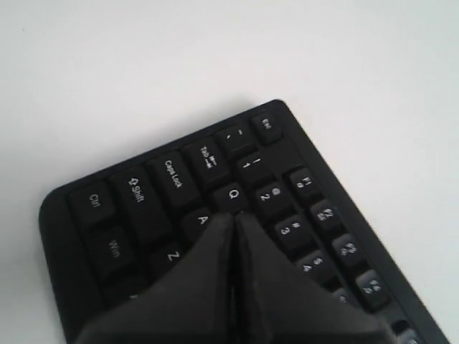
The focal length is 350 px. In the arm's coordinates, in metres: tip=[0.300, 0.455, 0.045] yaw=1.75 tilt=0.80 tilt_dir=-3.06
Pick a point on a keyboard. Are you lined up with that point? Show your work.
Keyboard: pixel (118, 226)
Where the gripper would land, going straight down: (216, 278)
Error right in the picture: about -0.046 m
Error up in the picture: about 0.020 m
Picture right, in the arm's axes = (cos(yaw), sin(yaw)) = (cos(1.75), sin(1.75)) = (-0.178, 0.984)
Picture up, in the arm's axes = (-sin(yaw), cos(yaw)) = (-0.984, -0.178)
Move = error right * picture right + error up * picture up = -0.046 * (-0.178, 0.984) + 0.020 * (-0.984, -0.178) = (-0.011, -0.049) m
Goal = tip + move = (0.300, 0.455) + (-0.011, -0.049) = (0.289, 0.406) m
Length of the move = sqrt((-0.011)^2 + (-0.049)^2) = 0.050 m
Lined up (within 0.02 m)? 0.050 >= 0.02, so no
